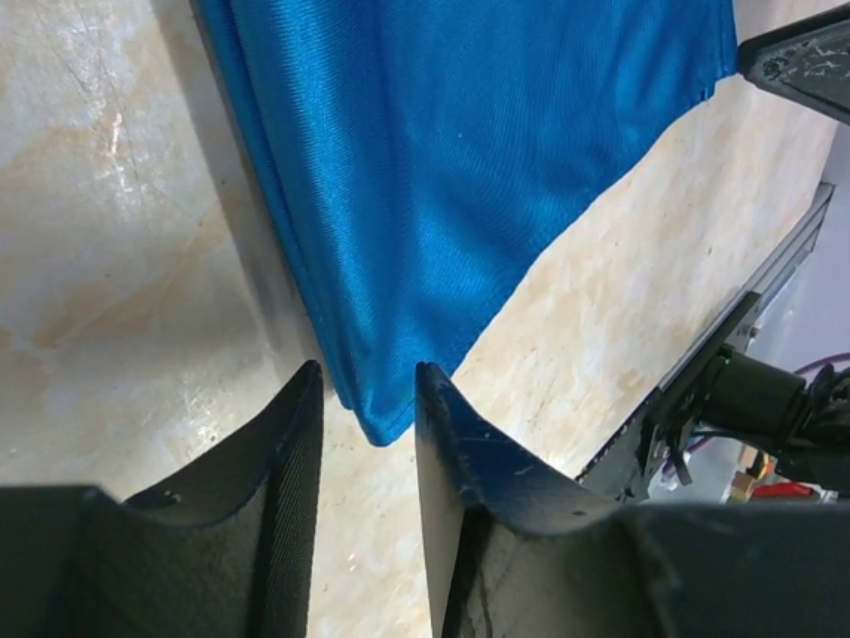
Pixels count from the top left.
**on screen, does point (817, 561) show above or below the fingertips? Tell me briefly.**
Point (817, 561) appears below the fingertips in the picture.

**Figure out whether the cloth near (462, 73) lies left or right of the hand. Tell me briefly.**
From the hand's current position, the cloth near (462, 73) is to the right.

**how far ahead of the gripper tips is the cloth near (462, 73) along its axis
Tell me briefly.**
The along-axis distance from the fingertips to the cloth near (462, 73) works out to 0.070 metres.

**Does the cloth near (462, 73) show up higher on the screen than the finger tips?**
Yes.

